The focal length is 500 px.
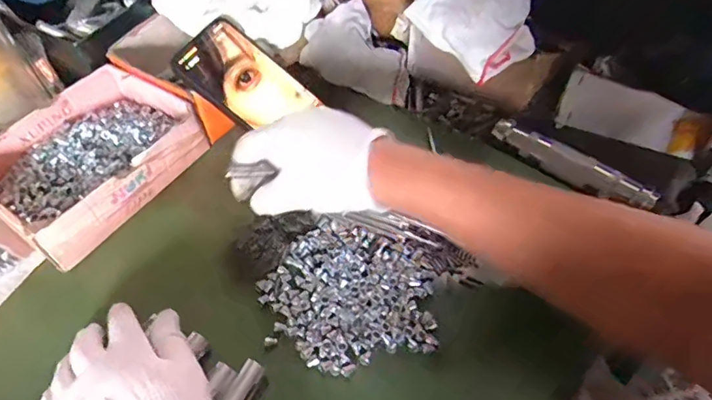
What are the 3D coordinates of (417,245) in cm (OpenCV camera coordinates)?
(4.8, 3.7, 41.0)

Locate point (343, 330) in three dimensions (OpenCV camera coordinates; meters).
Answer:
(-0.010, 0.096, 0.368)

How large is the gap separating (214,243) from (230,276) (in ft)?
0.12

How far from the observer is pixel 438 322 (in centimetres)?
36.9

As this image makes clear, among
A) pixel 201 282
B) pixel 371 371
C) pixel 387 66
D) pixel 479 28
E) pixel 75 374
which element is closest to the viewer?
pixel 75 374

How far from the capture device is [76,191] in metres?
0.42

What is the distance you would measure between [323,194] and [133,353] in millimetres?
157

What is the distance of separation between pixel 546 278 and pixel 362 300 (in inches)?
5.17

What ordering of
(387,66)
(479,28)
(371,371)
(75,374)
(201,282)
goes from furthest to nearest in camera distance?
(387,66), (479,28), (201,282), (371,371), (75,374)

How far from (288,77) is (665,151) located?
1.145 ft

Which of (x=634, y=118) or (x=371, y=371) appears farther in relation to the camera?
(x=634, y=118)

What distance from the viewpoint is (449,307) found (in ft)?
1.24

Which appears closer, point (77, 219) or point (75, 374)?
point (75, 374)

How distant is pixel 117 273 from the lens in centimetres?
41.3

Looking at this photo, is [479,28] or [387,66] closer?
[479,28]

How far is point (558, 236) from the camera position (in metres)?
0.30

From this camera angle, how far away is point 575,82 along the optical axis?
1.490 feet

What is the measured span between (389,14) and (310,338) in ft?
1.10

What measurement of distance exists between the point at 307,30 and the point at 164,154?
183 mm

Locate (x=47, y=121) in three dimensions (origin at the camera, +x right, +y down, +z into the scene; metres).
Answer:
(-0.295, -0.075, 0.465)

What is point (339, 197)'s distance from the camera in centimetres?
33.1

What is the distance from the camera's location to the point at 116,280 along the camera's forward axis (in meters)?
0.41

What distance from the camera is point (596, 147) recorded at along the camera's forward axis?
0.50m
